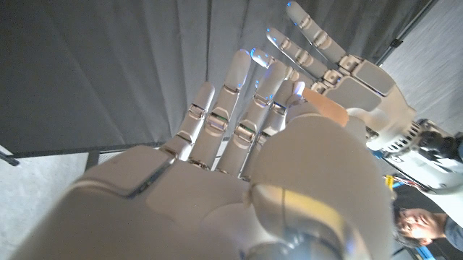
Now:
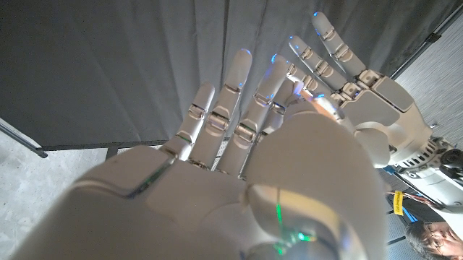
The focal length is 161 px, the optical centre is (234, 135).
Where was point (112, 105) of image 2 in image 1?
[93, 107]
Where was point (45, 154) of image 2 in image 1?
[17, 162]
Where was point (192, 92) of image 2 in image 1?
[177, 92]
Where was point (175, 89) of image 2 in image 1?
[160, 89]
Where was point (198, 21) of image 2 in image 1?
[182, 22]
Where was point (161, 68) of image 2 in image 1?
[145, 69]
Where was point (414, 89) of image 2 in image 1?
hidden
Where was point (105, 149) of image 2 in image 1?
[86, 155]
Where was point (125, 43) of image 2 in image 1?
[106, 43]
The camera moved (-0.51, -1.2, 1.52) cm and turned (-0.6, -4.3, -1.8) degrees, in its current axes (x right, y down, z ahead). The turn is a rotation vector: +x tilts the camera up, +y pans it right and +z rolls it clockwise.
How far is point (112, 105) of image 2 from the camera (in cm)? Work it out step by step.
In image 1: (93, 107)
Lens distortion: small
Corrected for the turn = (93, 107) rotated by (0.6, 4.3, 1.8) degrees = (114, 103)
Disparity in x = 114 − 112 = 2 px, too small to triangulate
Depth by eye ≈ 59.0 cm
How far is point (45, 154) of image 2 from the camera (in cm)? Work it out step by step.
In image 1: (17, 162)
Lens distortion: small
Corrected for the turn = (17, 162) rotated by (0.6, 4.3, 1.8) degrees = (48, 152)
Disparity in x = 48 − 45 = 3 px, too small to triangulate
Depth by eye ≈ 72.9 cm
